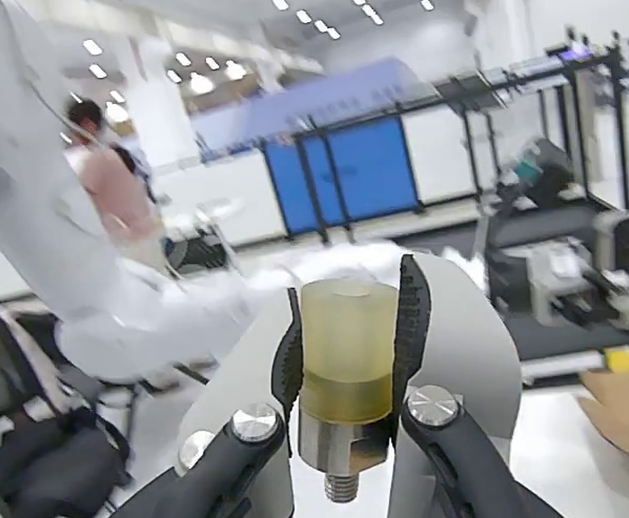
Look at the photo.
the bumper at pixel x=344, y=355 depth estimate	11.4 cm
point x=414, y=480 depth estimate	9.0 cm
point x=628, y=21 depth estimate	472.9 cm
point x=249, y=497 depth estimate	8.4 cm
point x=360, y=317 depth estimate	11.4 cm
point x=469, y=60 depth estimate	532.6 cm
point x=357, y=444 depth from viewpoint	11.4 cm
